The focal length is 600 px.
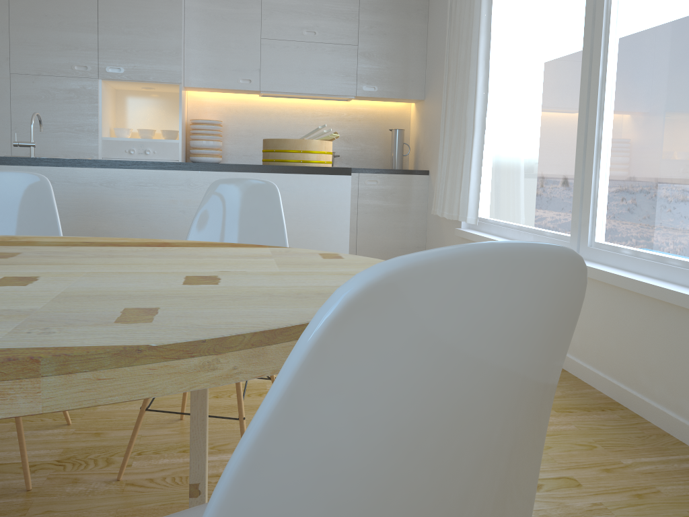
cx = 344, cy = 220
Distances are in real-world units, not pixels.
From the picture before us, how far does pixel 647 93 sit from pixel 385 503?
2.55m

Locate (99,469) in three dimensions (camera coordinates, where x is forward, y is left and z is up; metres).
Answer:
(1.83, 0.75, -0.76)

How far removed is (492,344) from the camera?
420 millimetres

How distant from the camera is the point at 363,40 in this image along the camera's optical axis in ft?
16.3

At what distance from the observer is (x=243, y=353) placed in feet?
2.60

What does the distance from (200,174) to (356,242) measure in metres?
2.22

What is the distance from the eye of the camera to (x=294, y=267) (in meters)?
1.31

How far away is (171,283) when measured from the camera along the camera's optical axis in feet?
3.60

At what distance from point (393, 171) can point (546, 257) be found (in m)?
4.50

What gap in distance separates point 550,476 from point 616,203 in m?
1.34

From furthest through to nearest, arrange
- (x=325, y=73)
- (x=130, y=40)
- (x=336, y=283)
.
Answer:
(x=325, y=73) → (x=130, y=40) → (x=336, y=283)

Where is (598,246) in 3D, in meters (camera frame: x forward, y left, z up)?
(2.80, -1.20, -0.12)

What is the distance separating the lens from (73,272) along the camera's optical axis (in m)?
1.17

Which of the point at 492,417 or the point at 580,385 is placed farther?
the point at 580,385

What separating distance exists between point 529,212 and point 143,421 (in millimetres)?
2371

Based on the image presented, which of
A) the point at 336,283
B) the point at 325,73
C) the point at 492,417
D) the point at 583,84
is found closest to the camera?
the point at 492,417

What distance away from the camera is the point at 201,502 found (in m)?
1.21

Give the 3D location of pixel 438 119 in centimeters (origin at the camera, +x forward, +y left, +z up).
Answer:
(476, -75, 81)

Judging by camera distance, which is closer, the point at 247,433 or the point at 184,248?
the point at 247,433

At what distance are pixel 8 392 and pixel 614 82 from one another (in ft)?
9.02

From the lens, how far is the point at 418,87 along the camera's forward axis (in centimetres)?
509

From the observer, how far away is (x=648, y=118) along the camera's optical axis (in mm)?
2501

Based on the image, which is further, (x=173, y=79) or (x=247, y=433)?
(x=173, y=79)
